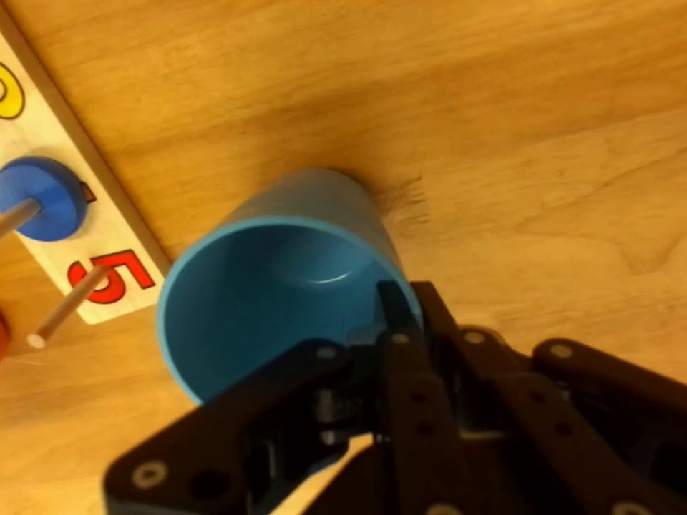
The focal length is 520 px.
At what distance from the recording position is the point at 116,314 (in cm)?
24.9

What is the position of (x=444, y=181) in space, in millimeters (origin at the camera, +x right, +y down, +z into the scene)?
(41, -31, 215)

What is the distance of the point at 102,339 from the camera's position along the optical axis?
0.900ft

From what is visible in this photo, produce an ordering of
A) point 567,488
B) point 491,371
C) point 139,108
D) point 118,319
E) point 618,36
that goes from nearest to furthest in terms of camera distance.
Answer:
point 567,488 → point 491,371 → point 618,36 → point 139,108 → point 118,319

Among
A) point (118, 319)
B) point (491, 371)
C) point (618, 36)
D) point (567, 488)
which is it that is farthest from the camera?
point (118, 319)

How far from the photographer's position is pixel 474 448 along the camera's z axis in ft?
0.307

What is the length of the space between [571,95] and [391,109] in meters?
0.065

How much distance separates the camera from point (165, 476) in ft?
0.267

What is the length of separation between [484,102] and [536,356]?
109 millimetres

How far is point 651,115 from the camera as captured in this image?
0.197 m

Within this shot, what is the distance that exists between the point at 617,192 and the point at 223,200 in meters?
0.161

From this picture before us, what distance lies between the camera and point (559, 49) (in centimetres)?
18.8

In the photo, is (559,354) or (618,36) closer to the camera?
(559,354)

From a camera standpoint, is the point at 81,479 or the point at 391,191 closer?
the point at 391,191

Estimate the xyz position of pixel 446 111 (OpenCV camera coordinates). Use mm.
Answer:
(39, -55, 201)

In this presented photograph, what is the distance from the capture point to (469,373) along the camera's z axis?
11.7 centimetres

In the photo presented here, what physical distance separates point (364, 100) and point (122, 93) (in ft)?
0.318

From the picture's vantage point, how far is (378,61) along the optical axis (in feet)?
0.636

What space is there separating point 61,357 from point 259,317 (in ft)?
0.507

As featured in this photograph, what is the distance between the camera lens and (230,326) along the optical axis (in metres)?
0.181

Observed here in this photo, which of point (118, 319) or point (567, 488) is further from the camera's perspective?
point (118, 319)

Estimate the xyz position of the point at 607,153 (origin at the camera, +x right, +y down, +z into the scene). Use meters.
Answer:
(0.100, -0.040, 0.205)
